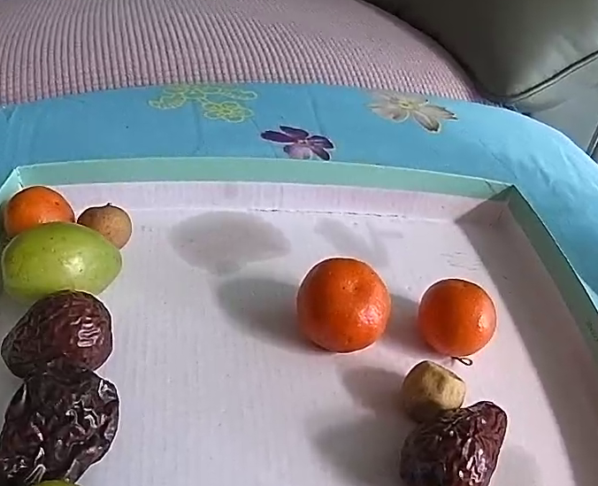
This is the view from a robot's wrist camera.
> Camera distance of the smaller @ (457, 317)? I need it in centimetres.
Approx. 22.6 centimetres.
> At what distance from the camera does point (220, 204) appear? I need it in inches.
Approx. 11.7 inches.
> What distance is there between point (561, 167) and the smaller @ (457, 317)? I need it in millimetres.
Approx. 287 millimetres.
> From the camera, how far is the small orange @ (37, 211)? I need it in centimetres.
Approx. 23.2 centimetres.
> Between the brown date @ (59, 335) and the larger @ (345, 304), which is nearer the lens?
The brown date.
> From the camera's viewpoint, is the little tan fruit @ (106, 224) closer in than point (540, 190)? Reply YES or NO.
YES.
